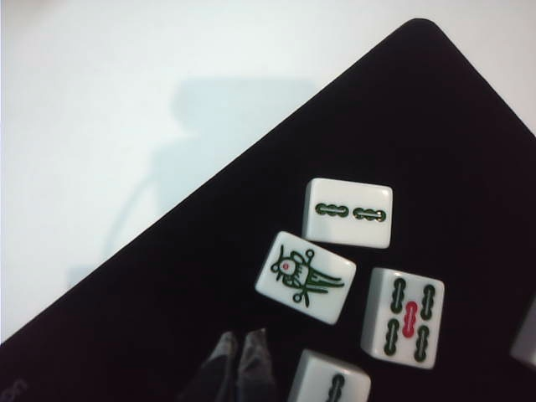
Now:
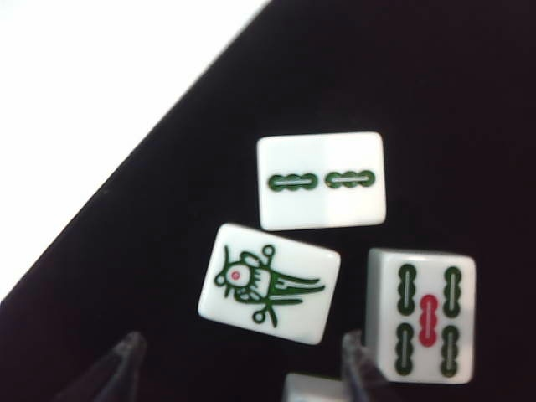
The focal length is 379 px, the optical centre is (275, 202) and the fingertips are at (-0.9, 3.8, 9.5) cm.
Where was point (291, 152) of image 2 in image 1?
[334, 189]
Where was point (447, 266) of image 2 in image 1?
[426, 284]
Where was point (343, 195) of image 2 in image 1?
[364, 224]
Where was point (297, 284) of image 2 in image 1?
[325, 279]
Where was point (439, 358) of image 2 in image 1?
[414, 347]
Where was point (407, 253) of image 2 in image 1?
[401, 271]
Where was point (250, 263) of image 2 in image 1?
[296, 259]
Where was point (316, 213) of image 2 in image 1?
[344, 234]
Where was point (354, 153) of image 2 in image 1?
[374, 198]
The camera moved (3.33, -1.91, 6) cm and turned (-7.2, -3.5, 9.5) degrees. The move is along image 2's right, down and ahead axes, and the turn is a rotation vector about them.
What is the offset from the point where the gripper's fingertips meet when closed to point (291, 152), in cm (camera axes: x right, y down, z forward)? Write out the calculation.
Match in image 1: (334, 189)
Lens distortion: small
With the camera's turn undone = (334, 189) rotated by (7.2, 3.5, -9.5) degrees = (352, 129)
Parallax in x = 352 − 291 = 61 px
Pixels from centre = 352 − 275 = 77 px
Depth = (focal length × move right − pixels from centre × move ahead) ÷ parallax = (379 × 3.33 − 77 × 6) ÷ 61 = (1262.07 − 462) ÷ 61 = 800.07 ÷ 61 = 13.1 cm
Right of the camera = (x − centre x) × depth ÷ focal length = (291 − 275) × 13.1 ÷ 379 = 0.6 cm
Down from the camera = (y − centre y) × depth ÷ focal length = (152 − 202) × 13.1 ÷ 379 = -1.7 cm
Offset = (right, down, depth) − fingertips = (0.6, -1.7, 13.1) − (-0.9, 3.8, 9.5) = (1.5, -5.5, 3.6) cm
Is that point where the fingertips would close? no
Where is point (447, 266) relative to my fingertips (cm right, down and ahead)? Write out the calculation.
Match in image 1: (426, 284)
Lens distortion: small
With the camera's turn undone = (426, 284) rotated by (7.2, 3.5, -9.5) degrees = (459, 209)
Parallax in y = 209 − 266 = -57 px
Pixels from centre = 209 − 202 = 7 px
Depth = (focal length × move down − pixels from centre × move ahead) ÷ parallax = (379 × (-1.91) − 7 × 6) ÷ (-57) = (-723.89 − 42) ÷ (-57) = -765.89 ÷ (-57) = 13.4 cm
Right of the camera = (x − centre x) × depth ÷ focal length = (447 − 275) × 13.4 ÷ 379 = 6.1 cm
Down from the camera = (y − centre y) × depth ÷ focal length = (266 − 202) × 13.4 ÷ 379 = 2.3 cm
Offset = (right, down, depth) − fingertips = (6.1, 2.3, 13.4) − (-0.9, 3.8, 9.5) = (7.0, -1.5, 3.9) cm
Is that point where the fingertips would close? no
